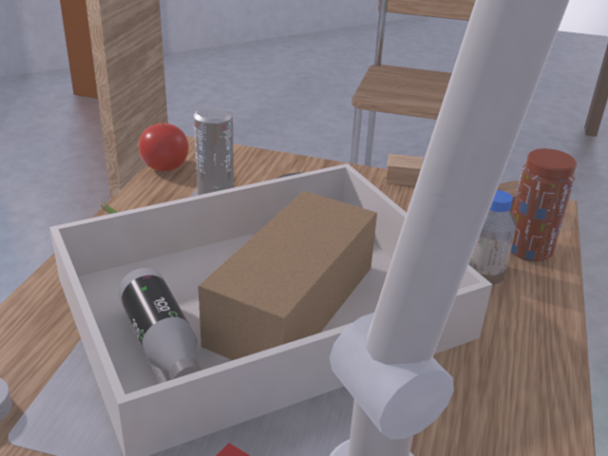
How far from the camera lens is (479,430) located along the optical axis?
26.49 inches

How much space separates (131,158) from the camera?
8.319 feet

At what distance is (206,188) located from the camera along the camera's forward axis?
3.233ft

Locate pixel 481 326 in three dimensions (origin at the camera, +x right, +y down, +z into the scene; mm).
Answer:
(195, 108, 775)

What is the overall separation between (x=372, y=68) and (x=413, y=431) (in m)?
2.386

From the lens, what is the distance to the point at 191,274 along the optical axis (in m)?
0.857

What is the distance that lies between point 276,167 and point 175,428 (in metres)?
0.559

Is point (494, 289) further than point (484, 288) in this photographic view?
Yes

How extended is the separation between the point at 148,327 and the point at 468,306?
33.4cm

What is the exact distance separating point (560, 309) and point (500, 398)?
181 millimetres

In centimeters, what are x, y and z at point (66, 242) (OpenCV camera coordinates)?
(-27.8, 1.7, 81.3)

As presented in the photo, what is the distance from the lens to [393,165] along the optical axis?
41.80 inches

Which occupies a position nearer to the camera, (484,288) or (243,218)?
(484,288)

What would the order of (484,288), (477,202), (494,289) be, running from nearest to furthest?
(477,202) → (484,288) → (494,289)

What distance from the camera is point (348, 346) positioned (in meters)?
0.518

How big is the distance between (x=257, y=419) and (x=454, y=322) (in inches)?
9.19

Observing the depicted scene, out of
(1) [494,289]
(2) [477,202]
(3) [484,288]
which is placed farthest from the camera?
(1) [494,289]

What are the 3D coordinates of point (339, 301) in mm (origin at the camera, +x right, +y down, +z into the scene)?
(41, 85, 804)

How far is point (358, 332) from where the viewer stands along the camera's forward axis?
519 millimetres

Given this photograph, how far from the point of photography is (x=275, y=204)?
0.931 m

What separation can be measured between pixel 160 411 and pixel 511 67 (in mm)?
409

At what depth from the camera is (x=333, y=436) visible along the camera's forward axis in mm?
658
